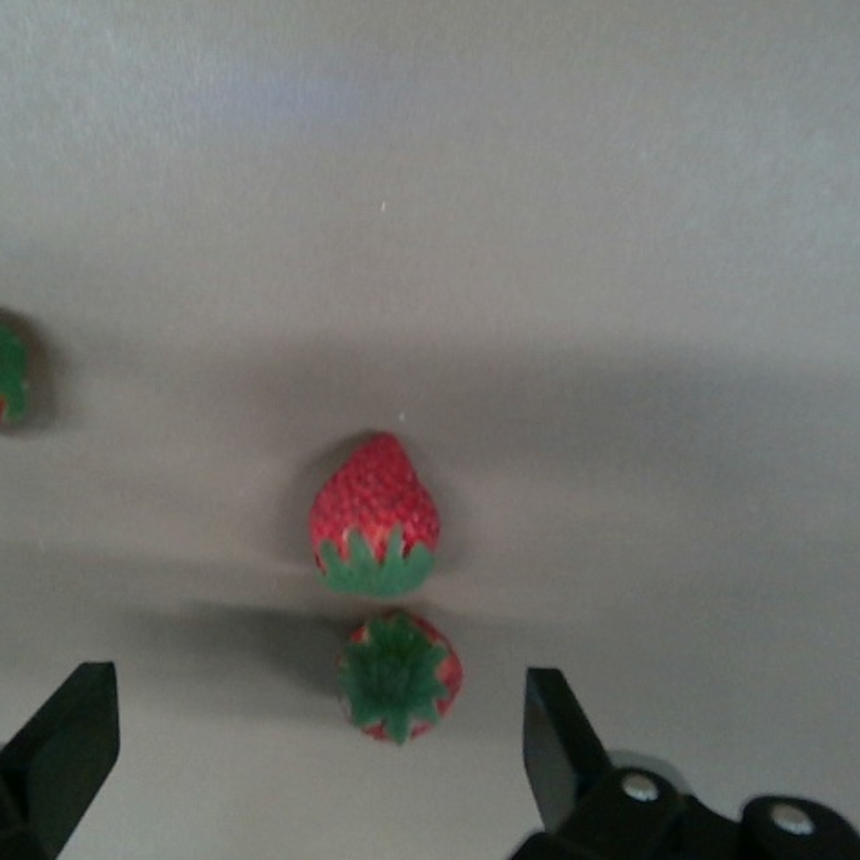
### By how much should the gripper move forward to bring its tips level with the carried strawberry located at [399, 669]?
around 0.01m

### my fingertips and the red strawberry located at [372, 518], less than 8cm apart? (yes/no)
yes

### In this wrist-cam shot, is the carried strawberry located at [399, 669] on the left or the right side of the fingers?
right

